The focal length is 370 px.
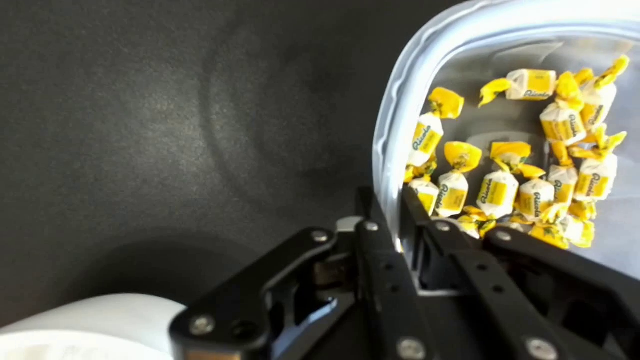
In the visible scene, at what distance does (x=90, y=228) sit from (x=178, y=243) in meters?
0.049

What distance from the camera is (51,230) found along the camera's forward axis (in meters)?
0.210

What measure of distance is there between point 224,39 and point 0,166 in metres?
0.141

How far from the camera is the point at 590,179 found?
0.674 ft

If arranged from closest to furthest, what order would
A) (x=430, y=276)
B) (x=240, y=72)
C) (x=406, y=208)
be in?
(x=430, y=276) → (x=406, y=208) → (x=240, y=72)

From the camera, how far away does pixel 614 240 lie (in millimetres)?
243

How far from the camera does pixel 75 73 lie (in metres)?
0.195

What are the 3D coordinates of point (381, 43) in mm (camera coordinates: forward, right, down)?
(205, 33, -77)

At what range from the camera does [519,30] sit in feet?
0.587

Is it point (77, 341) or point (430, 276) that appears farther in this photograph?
point (77, 341)

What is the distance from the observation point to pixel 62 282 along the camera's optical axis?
0.712ft

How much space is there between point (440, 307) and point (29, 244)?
231mm

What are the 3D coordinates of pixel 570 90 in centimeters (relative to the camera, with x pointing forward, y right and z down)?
(19.3, 13.0, -4.8)

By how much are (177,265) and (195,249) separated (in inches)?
0.60

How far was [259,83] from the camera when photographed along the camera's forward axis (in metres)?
0.204

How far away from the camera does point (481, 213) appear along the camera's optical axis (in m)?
0.216

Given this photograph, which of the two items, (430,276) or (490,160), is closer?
(430,276)

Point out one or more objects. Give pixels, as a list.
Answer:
- clear tub (400, 115)
